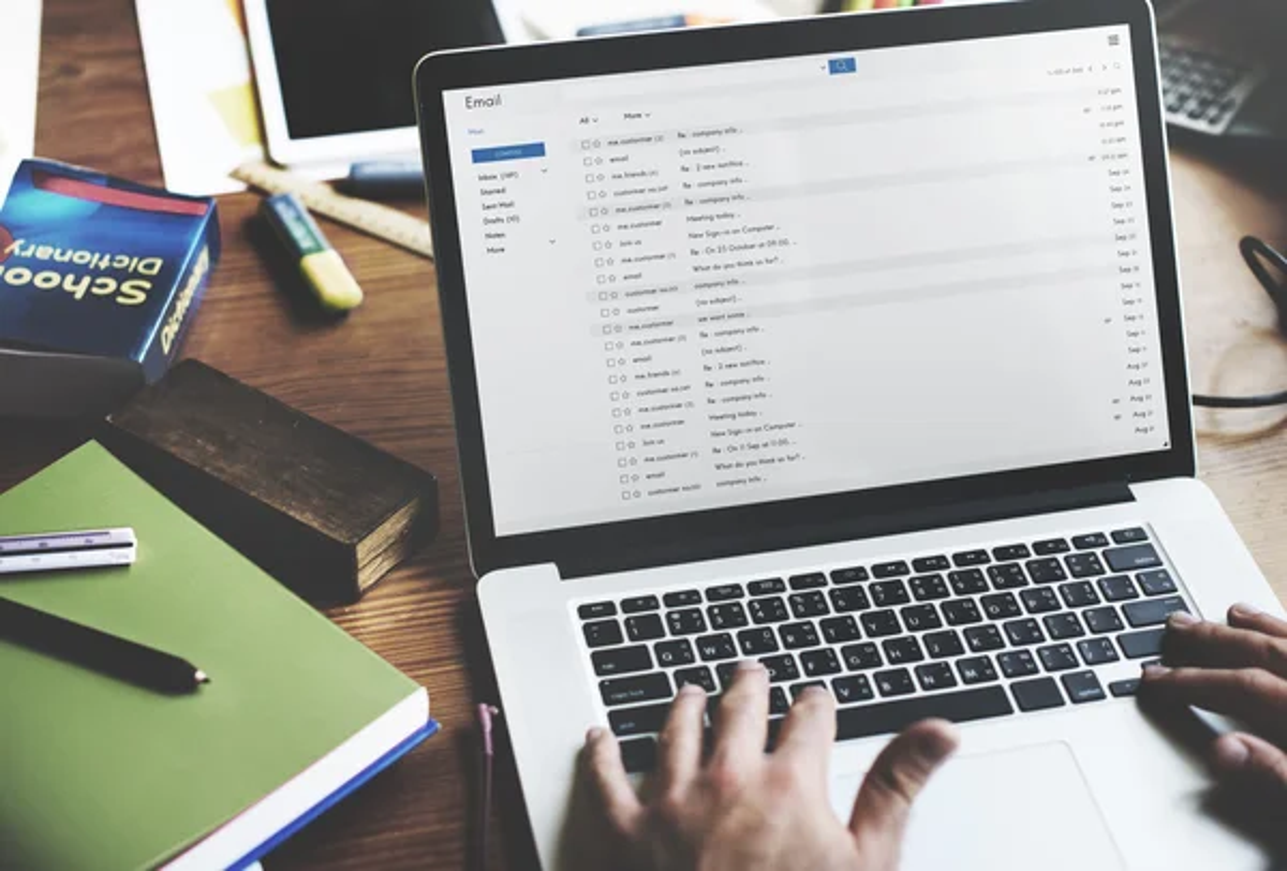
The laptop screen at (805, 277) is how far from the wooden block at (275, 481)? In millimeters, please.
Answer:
roughly 264 millimeters
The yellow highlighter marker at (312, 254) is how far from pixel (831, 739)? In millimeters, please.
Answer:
roughly 434 millimeters
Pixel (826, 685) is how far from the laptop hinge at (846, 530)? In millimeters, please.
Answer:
roughly 94 millimeters
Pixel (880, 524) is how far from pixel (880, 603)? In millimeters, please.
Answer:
roughly 51 millimeters
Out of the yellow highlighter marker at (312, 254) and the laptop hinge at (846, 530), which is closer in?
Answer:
It's the laptop hinge.
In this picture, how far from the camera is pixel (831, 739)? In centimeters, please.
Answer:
It's roughly 85.8 centimeters from the lens.
